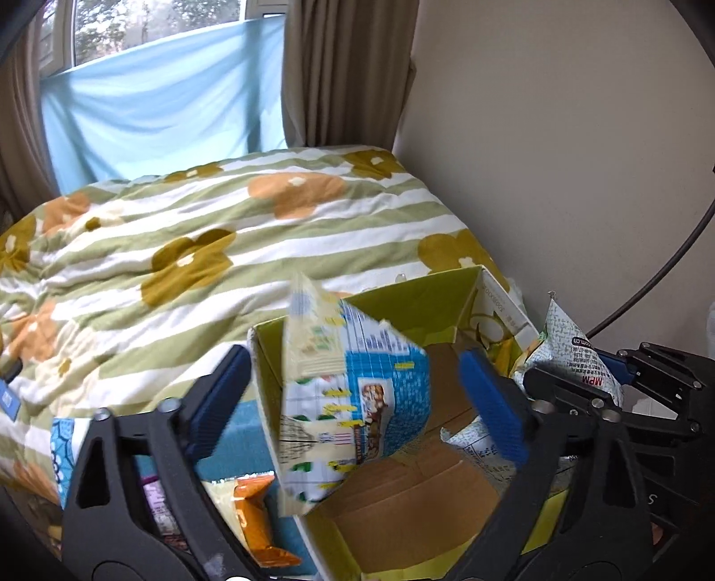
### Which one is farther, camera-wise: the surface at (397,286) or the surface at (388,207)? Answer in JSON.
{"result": "surface at (388,207)"}

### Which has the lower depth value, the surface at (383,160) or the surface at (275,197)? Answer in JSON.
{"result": "surface at (275,197)"}

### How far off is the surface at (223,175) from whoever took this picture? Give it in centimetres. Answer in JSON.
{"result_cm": 81.7}

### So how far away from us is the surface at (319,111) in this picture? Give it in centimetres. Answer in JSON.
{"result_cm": 97.4}

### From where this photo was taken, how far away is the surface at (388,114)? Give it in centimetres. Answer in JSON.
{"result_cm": 105.7}

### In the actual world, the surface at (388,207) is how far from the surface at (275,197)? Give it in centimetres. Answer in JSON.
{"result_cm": 33.6}

